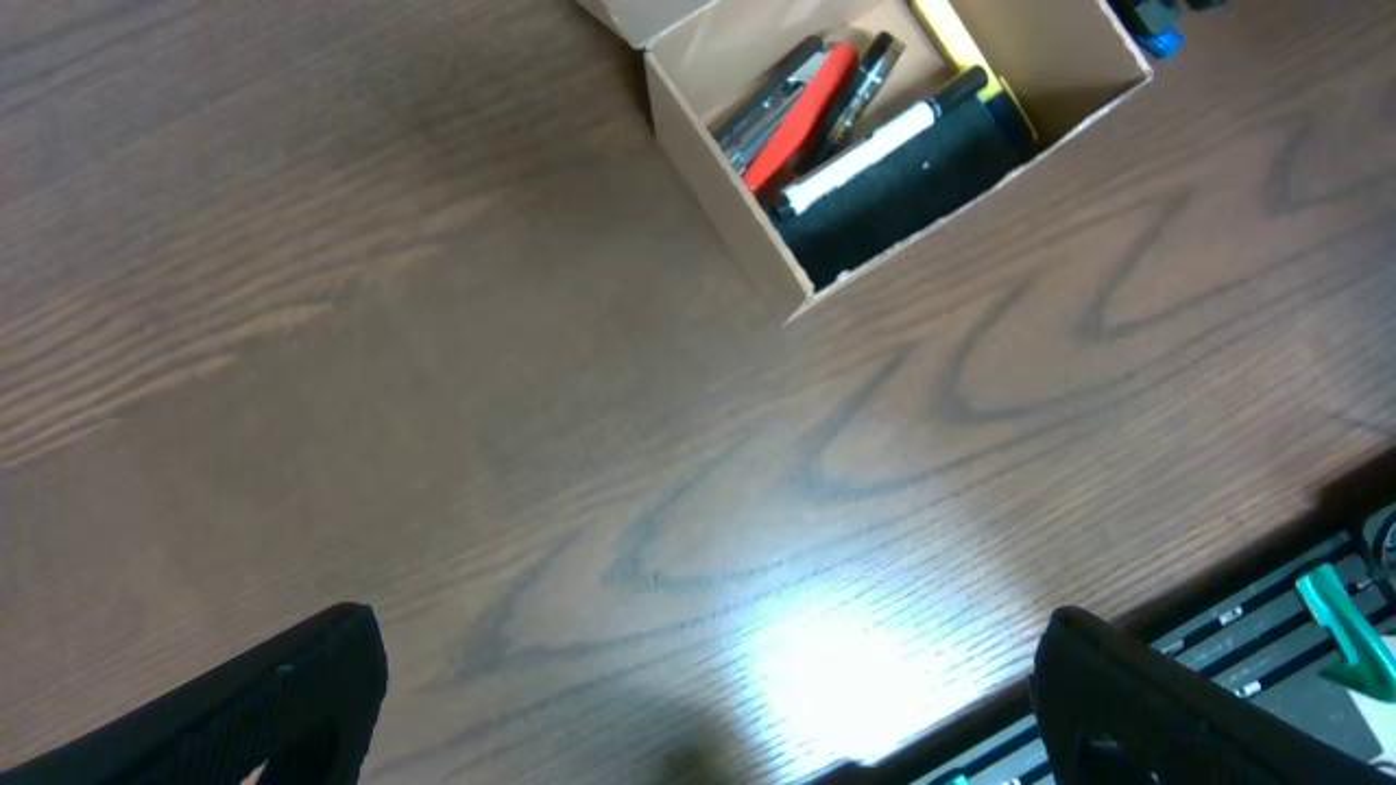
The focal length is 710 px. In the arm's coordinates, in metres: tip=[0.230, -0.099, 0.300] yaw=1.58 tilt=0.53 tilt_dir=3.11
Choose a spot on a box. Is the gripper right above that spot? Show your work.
Box: pixel (1054, 42)
Spot straight below the gripper: (686, 492)
Offset right in the image ≈ 0.178 m
Offset up in the image ≈ 0.229 m
Image right, in the arm's axes = (cos(yaw), sin(yaw)) = (cos(1.58), sin(1.58)) = (-0.009, 1.000)
Image up, in the arm's axes = (-sin(yaw), cos(yaw)) = (-1.000, -0.009)
Move = offset right * image right + offset up * image up = 0.178 * (-0.009, 1.000) + 0.229 * (-1.000, -0.009) = (-0.231, 0.176) m
Goal = tip + move = (0.230, -0.099) + (-0.231, 0.176) = (-0.001, 0.077) m
Distance to move = sqrt((-0.231)^2 + 0.176^2) = 0.290 m
Lined up (within 0.02 m)? 0.290 >= 0.02, so no
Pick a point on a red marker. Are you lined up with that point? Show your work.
Red marker: pixel (788, 142)
Spot straight below the gripper: (686, 492)
Offset right in the image ≈ 0.054 m
Offset up in the image ≈ 0.197 m
Image right, in the arm's axes = (cos(yaw), sin(yaw)) = (cos(1.58), sin(1.58)) = (-0.009, 1.000)
Image up, in the arm's axes = (-sin(yaw), cos(yaw)) = (-1.000, -0.009)
Move = offset right * image right + offset up * image up = 0.054 * (-0.009, 1.000) + 0.197 * (-1.000, -0.009) = (-0.197, 0.052) m
Goal = tip + move = (0.230, -0.099) + (-0.197, 0.052) = (0.033, -0.047) m
Distance to move = sqrt((-0.197)^2 + 0.052^2) = 0.204 m
Lined up (within 0.02 m)? 0.204 >= 0.02, so no
